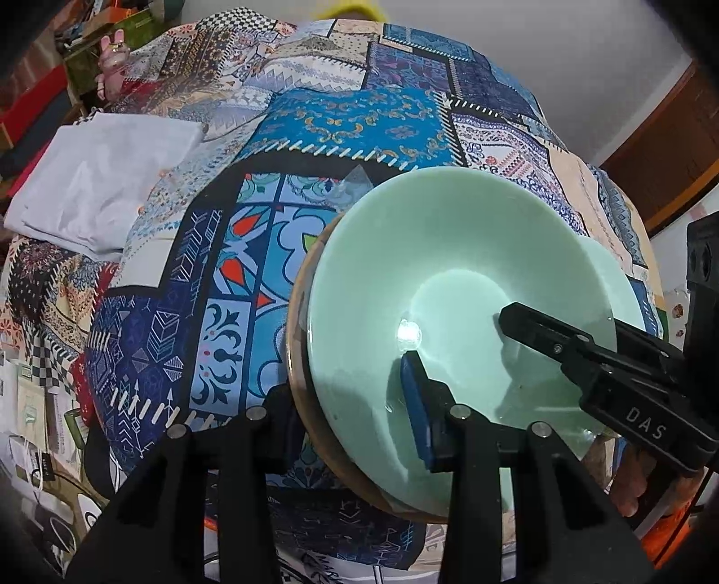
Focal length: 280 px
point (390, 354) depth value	12.0 cm
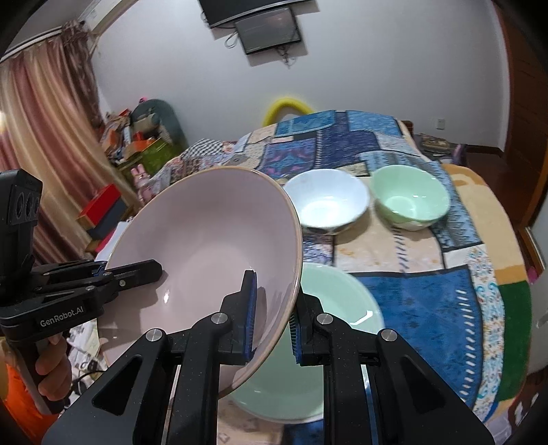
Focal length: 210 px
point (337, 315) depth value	21.5 cm
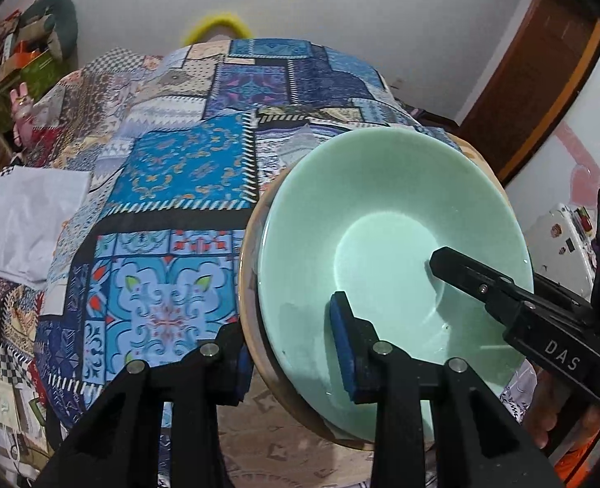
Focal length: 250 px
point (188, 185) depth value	27.6 cm
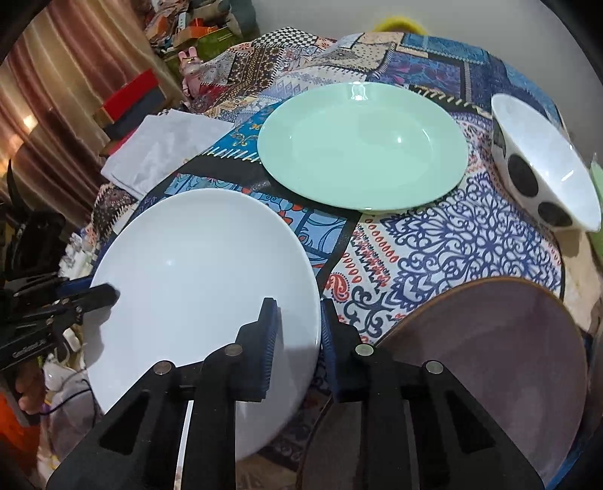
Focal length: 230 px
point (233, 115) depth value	52.5 cm
